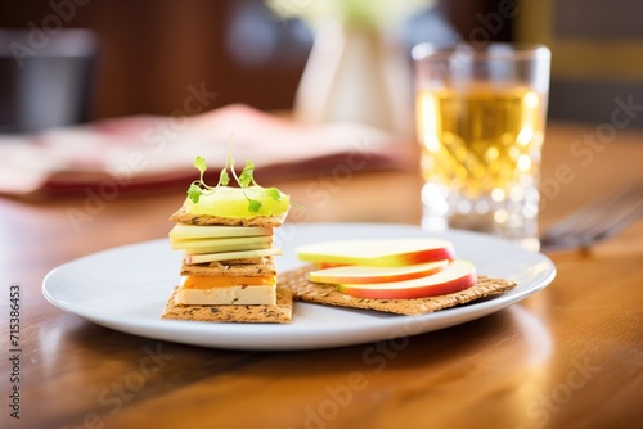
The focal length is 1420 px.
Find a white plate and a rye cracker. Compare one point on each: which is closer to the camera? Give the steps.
White plate: pixel (154, 278), depth: about 60.7 cm
Rye cracker: pixel (390, 305), depth: about 53.5 cm
Compare the depths: 53.5 < 60.7
Answer: rye cracker
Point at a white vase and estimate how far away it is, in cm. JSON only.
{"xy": [356, 80], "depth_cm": 116.4}
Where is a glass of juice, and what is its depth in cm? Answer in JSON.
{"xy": [482, 136], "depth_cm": 78.3}
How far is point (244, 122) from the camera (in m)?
1.11
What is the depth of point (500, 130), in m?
0.78
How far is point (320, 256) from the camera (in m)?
0.59
